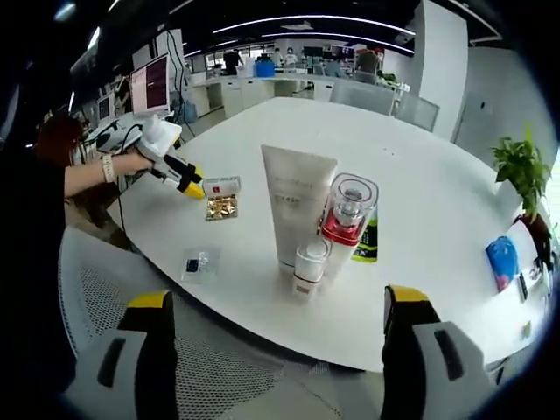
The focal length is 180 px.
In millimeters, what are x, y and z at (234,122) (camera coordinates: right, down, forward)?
(-192, -372, 717)

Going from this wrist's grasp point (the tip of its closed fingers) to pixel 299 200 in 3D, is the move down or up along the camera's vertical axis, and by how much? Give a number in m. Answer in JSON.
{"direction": "up", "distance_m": 0.062}

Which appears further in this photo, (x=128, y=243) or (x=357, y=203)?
(x=128, y=243)

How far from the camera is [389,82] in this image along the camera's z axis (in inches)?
127.83

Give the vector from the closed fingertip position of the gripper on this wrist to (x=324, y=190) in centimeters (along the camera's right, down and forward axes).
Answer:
(2.4, -7.0, 1.3)

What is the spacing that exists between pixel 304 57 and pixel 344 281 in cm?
571.4

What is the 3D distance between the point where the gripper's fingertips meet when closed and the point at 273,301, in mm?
124

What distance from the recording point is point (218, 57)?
3.600 m

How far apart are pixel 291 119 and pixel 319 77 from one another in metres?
2.358

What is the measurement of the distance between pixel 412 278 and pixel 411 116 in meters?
1.868

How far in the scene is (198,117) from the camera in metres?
3.128

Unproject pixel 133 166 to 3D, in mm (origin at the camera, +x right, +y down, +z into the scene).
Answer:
(-278, -82, 266)

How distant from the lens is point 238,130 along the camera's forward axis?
646 millimetres

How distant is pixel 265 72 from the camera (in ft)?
7.422

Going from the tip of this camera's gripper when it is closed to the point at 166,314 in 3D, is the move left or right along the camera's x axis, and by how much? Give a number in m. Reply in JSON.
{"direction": "left", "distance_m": 0.067}

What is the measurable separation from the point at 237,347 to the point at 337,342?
0.426 feet

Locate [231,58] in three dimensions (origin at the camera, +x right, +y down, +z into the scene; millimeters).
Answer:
(-1080, -3458, 3065)

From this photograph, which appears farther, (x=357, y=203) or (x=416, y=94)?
(x=416, y=94)

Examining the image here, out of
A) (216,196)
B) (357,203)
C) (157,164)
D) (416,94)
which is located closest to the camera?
(357,203)

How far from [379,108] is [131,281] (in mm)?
1353

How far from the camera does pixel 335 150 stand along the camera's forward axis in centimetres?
51.1

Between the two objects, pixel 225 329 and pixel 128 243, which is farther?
pixel 128 243

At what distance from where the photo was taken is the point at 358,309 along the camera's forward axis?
21.0 cm

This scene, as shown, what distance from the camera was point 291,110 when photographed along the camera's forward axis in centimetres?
81.4

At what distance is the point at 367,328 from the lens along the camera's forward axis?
0.188m

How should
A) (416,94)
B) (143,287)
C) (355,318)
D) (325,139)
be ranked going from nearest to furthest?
(355,318)
(143,287)
(325,139)
(416,94)

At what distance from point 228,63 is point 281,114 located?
12.670 feet
